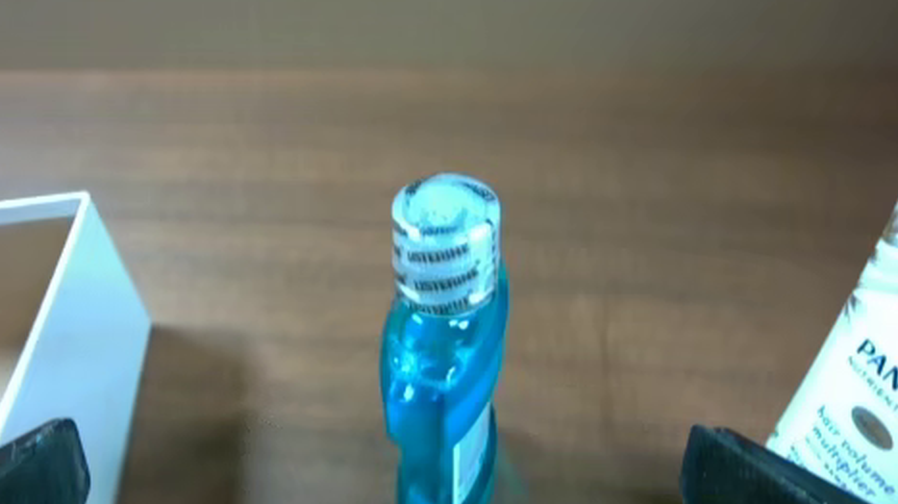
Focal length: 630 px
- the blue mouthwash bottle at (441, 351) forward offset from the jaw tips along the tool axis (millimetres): 82
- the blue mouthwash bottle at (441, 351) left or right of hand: right
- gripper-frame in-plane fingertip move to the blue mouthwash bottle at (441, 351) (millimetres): right 12, down 41
